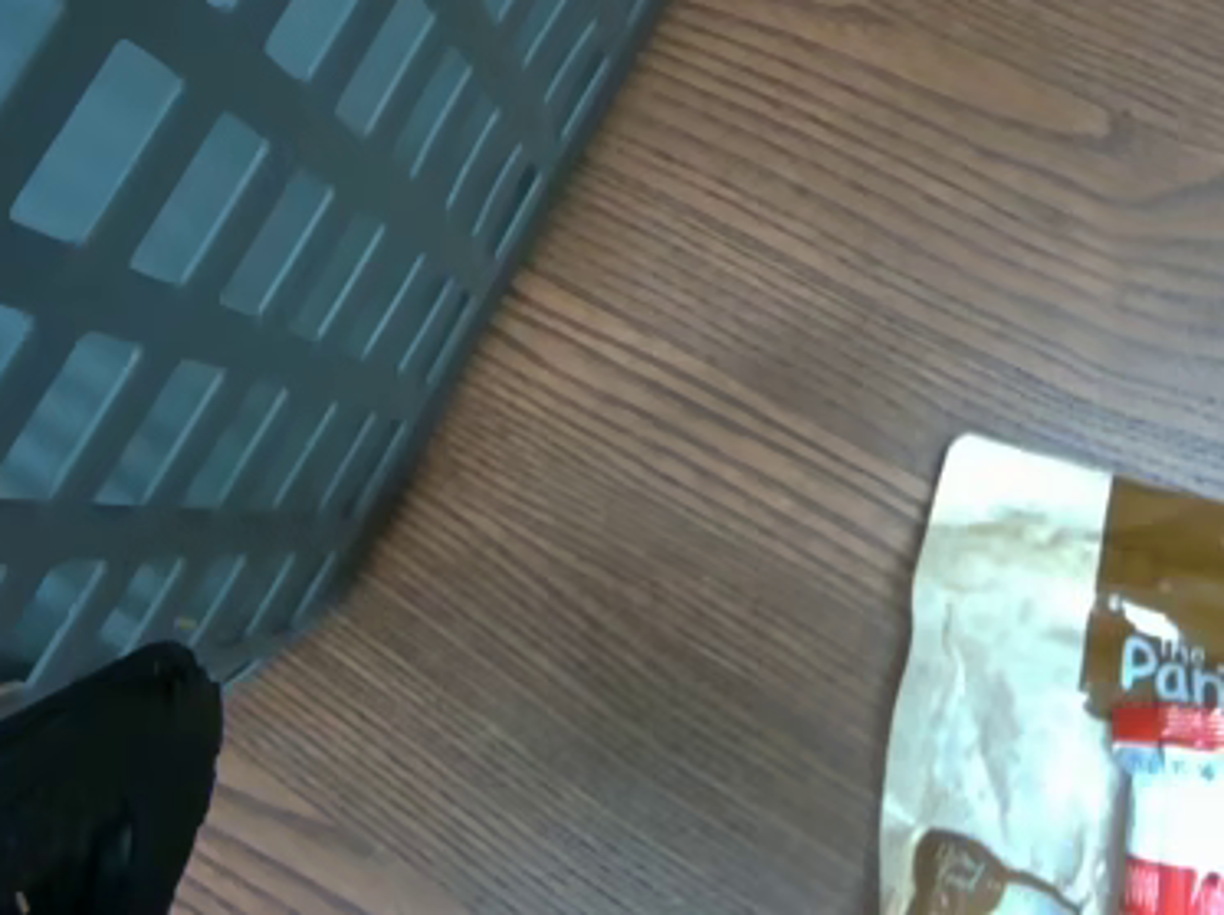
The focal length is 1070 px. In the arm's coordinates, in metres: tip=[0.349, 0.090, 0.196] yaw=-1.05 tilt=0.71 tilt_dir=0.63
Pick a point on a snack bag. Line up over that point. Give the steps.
Snack bag: at (1146, 624)
Going straight down, the gripper lands at: (829, 641)
Gap right in the picture ≈ 0.081 m
Gap up in the picture ≈ 0.005 m
Picture right, in the arm's axes = (cos(yaw), sin(yaw)) = (cos(-1.05), sin(-1.05)) = (0.498, -0.867)
Picture up, in the arm's axes = (-sin(yaw), cos(yaw)) = (0.867, 0.498)
Move = gap right · picture right + gap up · picture up = 0.081 · (0.498, -0.867) + 0.005 · (0.867, 0.498) = (0.045, -0.068) m
Goal = tip + move = (0.349, 0.090) + (0.045, -0.068) = (0.394, 0.022) m
Length of the move = √(0.045² + (-0.068)²) = 0.082 m
Lined up already (within 0.02 m)? 0.082 ≥ 0.02, so no
